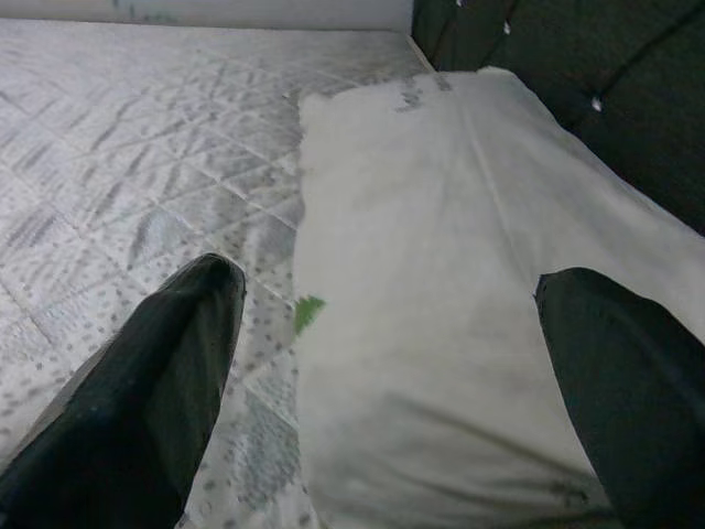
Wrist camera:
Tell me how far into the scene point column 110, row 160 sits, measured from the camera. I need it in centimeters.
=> Roughly 69.2 cm.
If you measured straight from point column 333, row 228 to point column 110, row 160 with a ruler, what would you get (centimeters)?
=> Roughly 48.0 cm.
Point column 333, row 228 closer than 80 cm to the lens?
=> Yep.
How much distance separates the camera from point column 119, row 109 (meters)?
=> Roughly 0.835 m.
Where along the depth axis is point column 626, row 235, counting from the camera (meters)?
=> Roughly 0.313 m.
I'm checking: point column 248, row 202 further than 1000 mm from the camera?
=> Nope.
